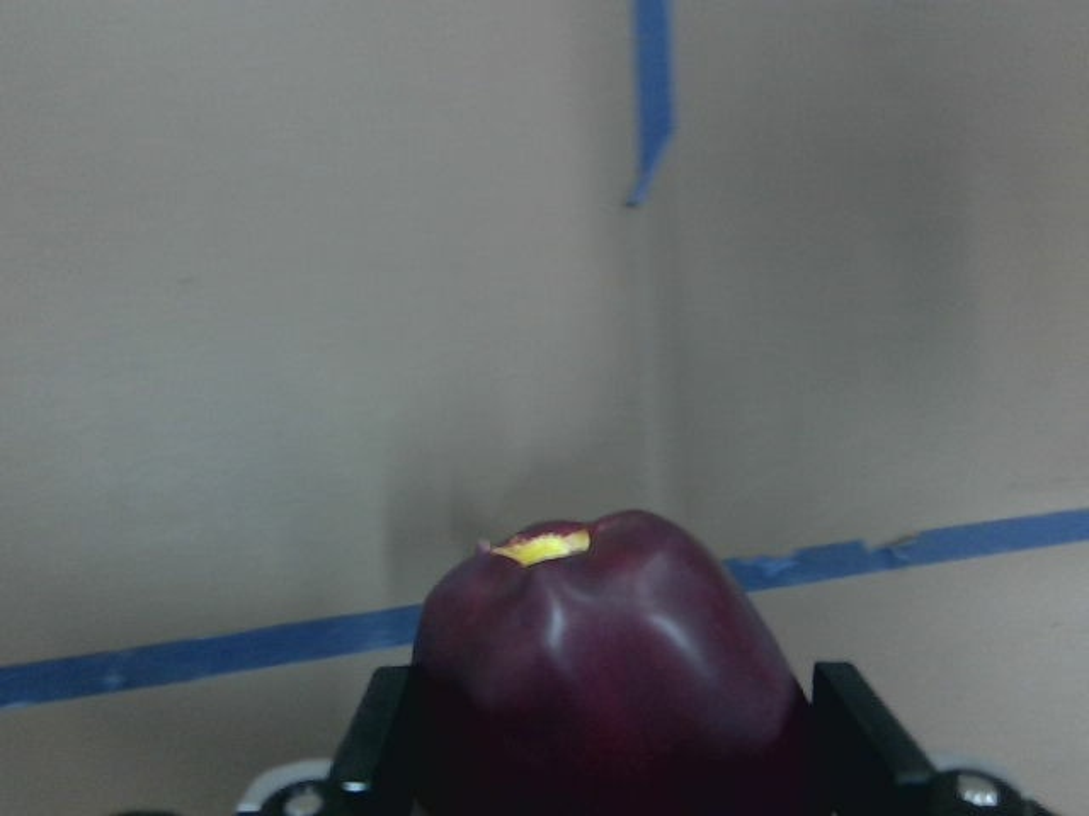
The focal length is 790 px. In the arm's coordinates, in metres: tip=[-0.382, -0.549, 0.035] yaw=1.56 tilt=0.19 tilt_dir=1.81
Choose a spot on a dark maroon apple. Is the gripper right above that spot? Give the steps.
Dark maroon apple: at (603, 675)
Where the gripper would land: (610, 692)
Error right in the picture ~ -0.008 m
Error up in the picture ~ 0.015 m
Picture right, in the arm's axes = (cos(yaw), sin(yaw)) = (cos(1.56), sin(1.56)) = (0.011, 1.000)
Picture up, in the arm's axes = (-sin(yaw), cos(yaw)) = (-1.000, 0.011)
Move = error right * picture right + error up * picture up = -0.008 * (0.011, 1.000) + 0.015 * (-1.000, 0.011) = (-0.015, -0.008) m
New position = tip + move = (-0.382, -0.549) + (-0.015, -0.008) = (-0.397, -0.557) m
Length of the move = sqrt((-0.015)**2 + (-0.008)**2) = 0.017 m
Lined up (within 0.02 m)? 0.017 < 0.02, so yes
